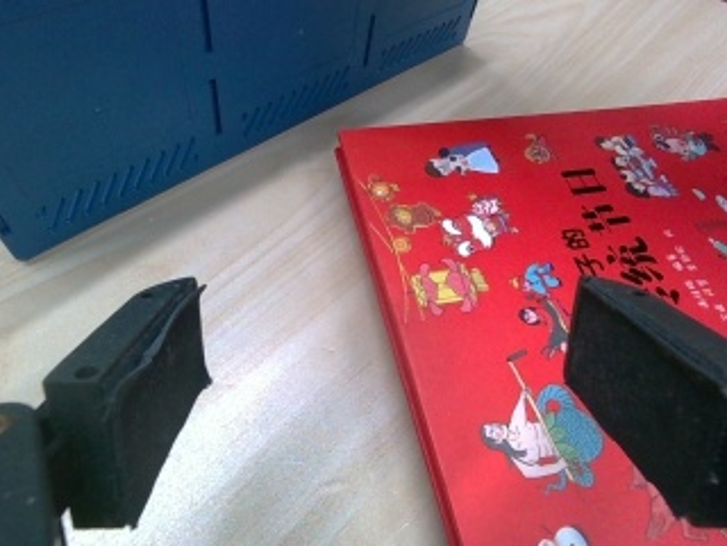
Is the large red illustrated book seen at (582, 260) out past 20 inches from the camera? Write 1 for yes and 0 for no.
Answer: 0
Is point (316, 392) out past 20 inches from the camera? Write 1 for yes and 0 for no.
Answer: 0
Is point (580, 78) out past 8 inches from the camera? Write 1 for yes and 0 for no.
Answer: 1
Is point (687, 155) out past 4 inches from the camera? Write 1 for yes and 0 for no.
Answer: 1
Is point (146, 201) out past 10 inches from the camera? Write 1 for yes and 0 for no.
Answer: 0
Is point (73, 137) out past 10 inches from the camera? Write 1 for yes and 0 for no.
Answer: 0
